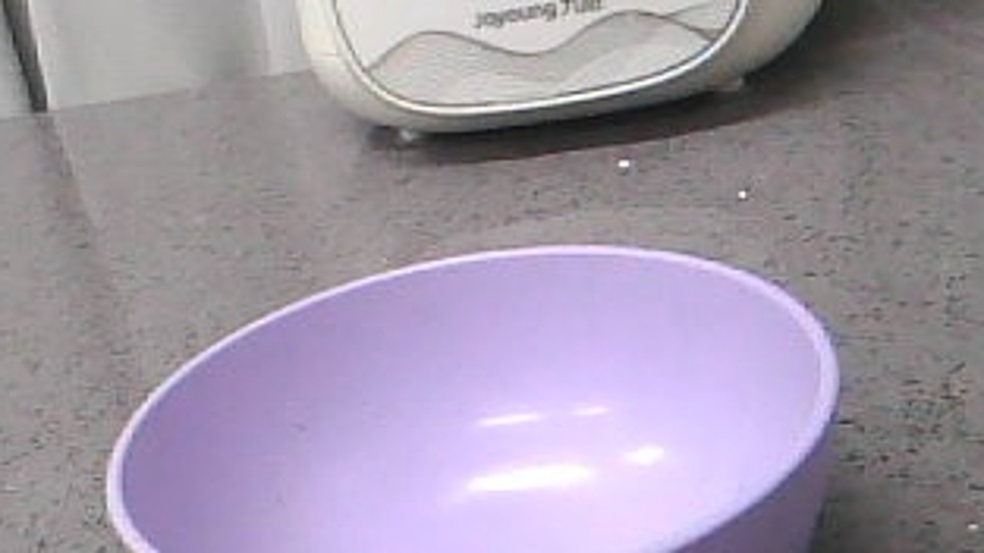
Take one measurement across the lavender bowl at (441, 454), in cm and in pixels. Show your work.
Real size ~ 12.9 cm
Edges: (153, 394), (809, 531)
Apparent size = sqrt((809 - 153)**2 + (531 - 394)**2) = 670 px
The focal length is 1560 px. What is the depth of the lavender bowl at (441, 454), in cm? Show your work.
Depth = focal length * real size / apparent size = 1560 * 12.9 / 670 = 30.0 cm
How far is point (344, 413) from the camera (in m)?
0.337
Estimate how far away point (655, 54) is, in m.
0.542
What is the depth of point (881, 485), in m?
0.331
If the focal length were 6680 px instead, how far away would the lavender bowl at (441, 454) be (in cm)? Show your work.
Depth = focal length * real size / apparent size = 6680 * 12.9 / 670 = 128.6 cm
